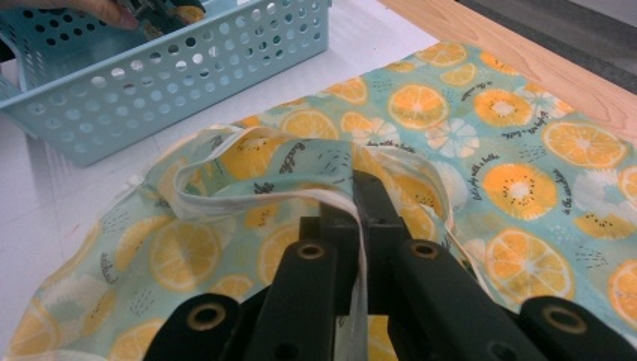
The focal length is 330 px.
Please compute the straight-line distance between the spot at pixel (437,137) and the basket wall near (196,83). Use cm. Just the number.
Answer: 21.3
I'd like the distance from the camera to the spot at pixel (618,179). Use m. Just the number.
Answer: 0.224
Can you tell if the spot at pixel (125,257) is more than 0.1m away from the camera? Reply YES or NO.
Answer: YES
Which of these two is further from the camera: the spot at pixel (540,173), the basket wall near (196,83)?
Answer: basket wall near (196,83)
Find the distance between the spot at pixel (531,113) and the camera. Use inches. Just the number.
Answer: 10.6
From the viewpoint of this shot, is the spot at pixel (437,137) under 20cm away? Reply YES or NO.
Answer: NO
